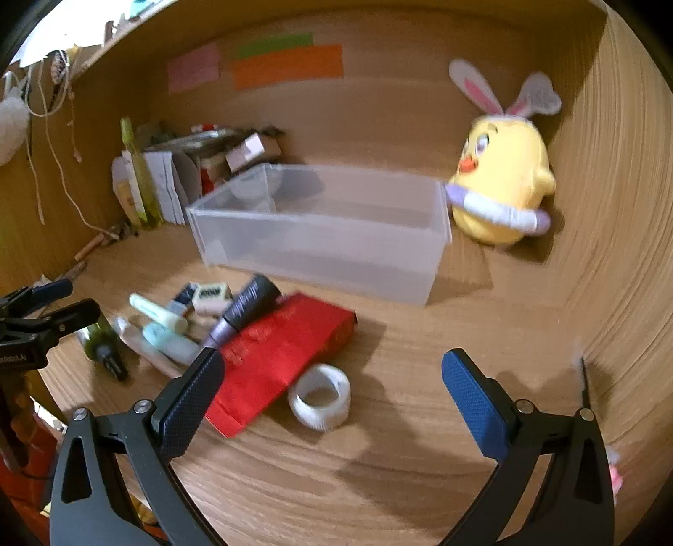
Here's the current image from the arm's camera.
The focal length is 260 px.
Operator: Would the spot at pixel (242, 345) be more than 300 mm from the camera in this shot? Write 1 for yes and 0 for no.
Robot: 0
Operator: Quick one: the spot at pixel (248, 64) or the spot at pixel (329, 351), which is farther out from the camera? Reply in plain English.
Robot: Between the spot at pixel (329, 351) and the spot at pixel (248, 64), the object deeper in the scene is the spot at pixel (248, 64).
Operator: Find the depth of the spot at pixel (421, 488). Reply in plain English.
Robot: Along the camera's viewing axis, the spot at pixel (421, 488) is 110 mm out.
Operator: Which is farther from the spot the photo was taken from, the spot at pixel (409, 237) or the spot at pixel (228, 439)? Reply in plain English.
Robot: Looking at the spot at pixel (409, 237) and the spot at pixel (228, 439), the one further back is the spot at pixel (409, 237).
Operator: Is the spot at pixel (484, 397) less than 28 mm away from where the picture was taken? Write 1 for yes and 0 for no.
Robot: 0
